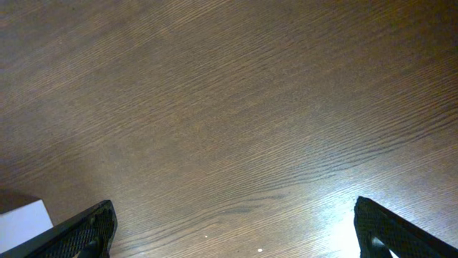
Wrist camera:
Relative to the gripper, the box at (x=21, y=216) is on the left.
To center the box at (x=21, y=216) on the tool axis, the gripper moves 0.279 meters to the left and 0.167 meters down.
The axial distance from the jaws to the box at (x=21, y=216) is 0.160 meters.
